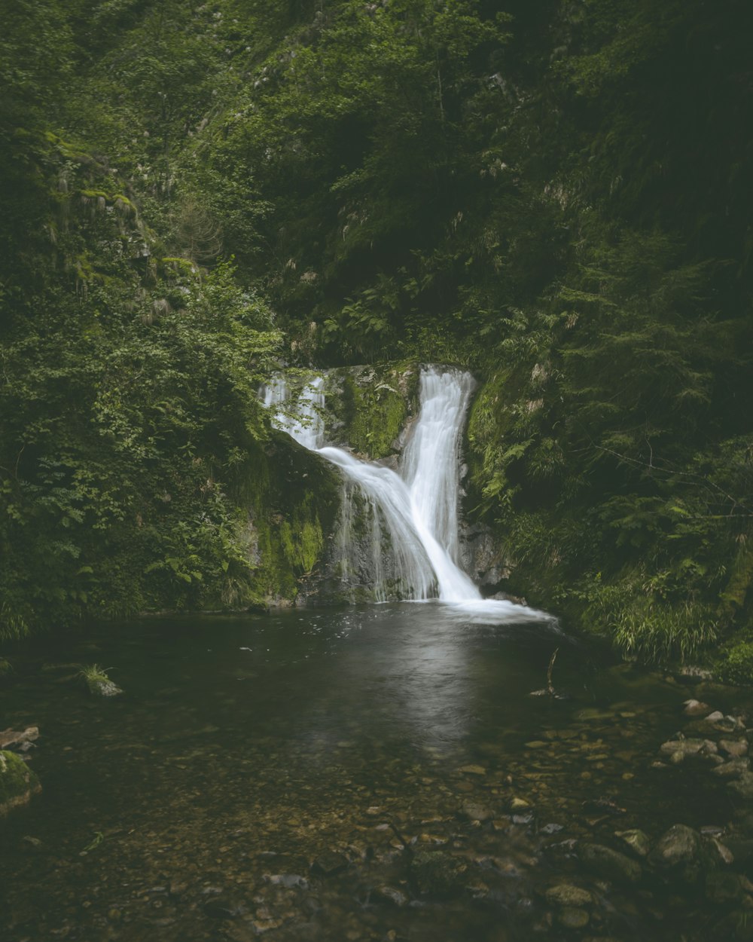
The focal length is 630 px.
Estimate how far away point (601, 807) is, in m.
4.582
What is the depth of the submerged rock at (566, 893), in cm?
367.8
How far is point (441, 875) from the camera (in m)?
3.889
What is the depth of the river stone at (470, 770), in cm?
523.8
